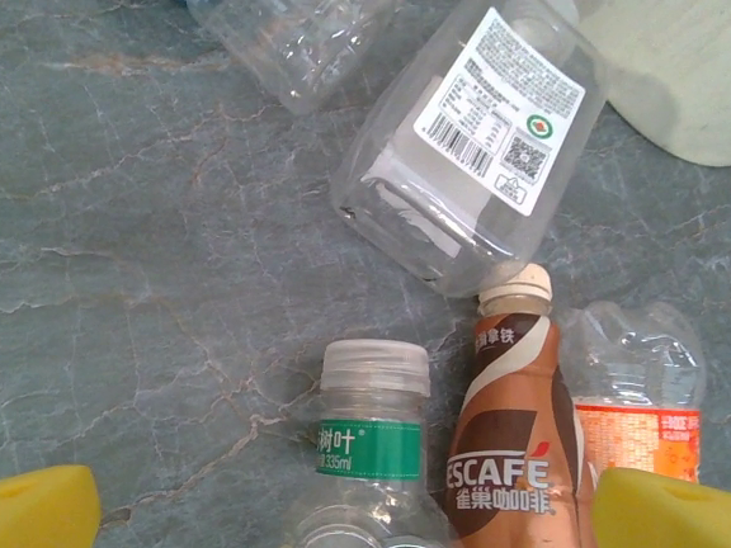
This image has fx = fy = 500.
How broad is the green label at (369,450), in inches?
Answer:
0.7 inches
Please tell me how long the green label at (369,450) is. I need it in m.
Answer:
0.036 meters
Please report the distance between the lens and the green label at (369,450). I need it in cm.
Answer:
16.4 centimeters
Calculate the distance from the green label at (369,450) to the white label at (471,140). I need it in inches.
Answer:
5.1 inches
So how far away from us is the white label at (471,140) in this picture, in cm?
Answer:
20.4 centimeters
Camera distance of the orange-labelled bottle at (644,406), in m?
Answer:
0.204 meters
